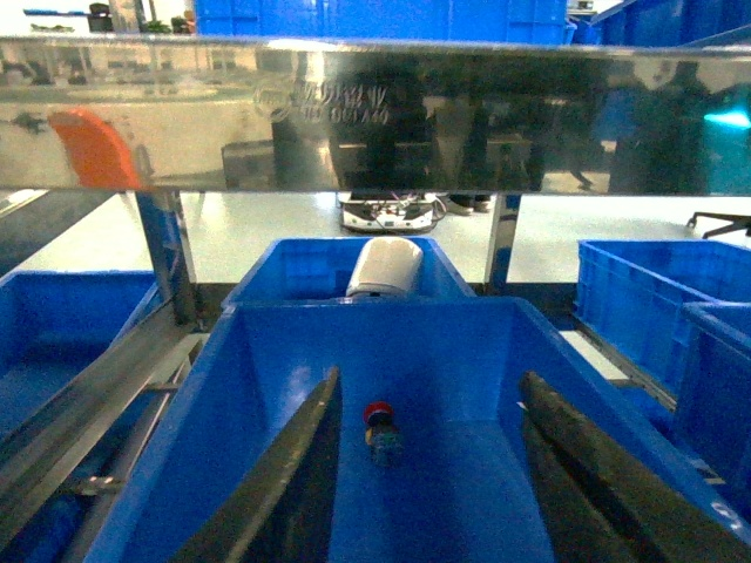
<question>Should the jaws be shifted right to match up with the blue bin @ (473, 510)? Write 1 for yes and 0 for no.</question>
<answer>1</answer>
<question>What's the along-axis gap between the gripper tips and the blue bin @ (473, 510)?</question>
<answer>22.9 centimeters.</answer>
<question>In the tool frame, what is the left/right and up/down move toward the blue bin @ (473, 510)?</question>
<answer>Right: 8.4 centimeters and down: 37.6 centimeters.</answer>
